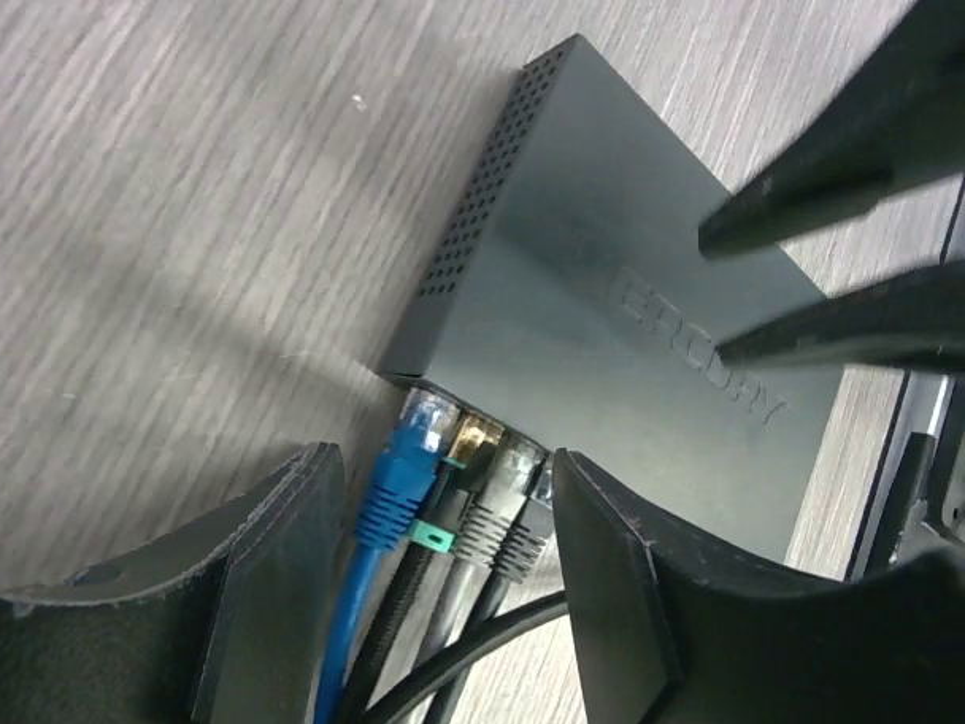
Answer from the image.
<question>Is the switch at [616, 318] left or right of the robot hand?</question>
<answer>right</answer>
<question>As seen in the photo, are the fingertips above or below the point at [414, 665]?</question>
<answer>above</answer>
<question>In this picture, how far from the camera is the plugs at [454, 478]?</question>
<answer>154mm</answer>
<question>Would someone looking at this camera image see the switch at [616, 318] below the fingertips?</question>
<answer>no</answer>
